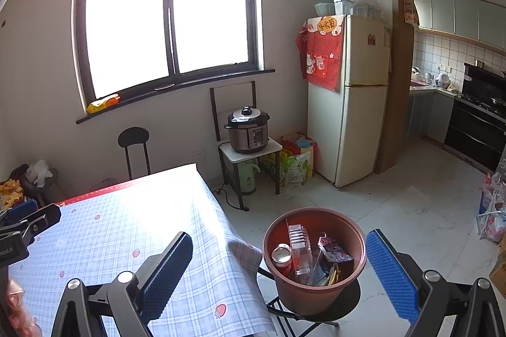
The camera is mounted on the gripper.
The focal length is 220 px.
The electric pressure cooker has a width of 1 ft.
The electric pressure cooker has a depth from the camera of 4 ft.
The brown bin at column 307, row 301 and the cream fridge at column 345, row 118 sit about 4 ft from each other.
